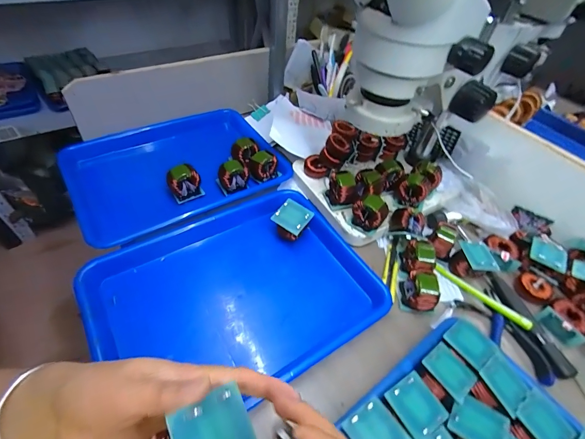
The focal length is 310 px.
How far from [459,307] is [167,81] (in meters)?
0.604

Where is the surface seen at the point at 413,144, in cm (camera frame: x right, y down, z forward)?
(23.0, -14.3, 58.8)

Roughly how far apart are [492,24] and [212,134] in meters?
0.510

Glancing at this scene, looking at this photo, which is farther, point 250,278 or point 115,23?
point 115,23

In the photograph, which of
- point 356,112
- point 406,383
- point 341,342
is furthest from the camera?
point 356,112

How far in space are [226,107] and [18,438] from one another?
600 millimetres

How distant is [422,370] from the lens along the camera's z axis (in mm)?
332

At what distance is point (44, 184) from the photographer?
1.256m

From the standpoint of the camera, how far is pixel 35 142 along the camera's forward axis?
3.643 feet

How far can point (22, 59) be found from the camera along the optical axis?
1.208 metres

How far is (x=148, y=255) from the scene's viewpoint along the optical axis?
16.61 inches

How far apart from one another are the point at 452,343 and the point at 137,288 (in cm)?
38.8

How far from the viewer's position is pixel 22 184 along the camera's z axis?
116.8cm

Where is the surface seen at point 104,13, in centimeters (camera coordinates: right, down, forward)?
(-63.1, -69.0, 103.9)

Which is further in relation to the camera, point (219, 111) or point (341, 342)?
point (219, 111)

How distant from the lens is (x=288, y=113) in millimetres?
624

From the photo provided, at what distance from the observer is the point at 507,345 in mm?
417

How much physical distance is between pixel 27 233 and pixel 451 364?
1.551 m

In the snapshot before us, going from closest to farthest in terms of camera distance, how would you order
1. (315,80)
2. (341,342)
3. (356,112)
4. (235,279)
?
(341,342) < (356,112) < (235,279) < (315,80)

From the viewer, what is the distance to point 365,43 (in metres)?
0.339

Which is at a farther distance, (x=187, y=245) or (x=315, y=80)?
(x=315, y=80)

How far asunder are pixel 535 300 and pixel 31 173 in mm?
1581

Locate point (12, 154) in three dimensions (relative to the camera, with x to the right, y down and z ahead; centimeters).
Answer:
(-101.0, -23.6, 111.6)
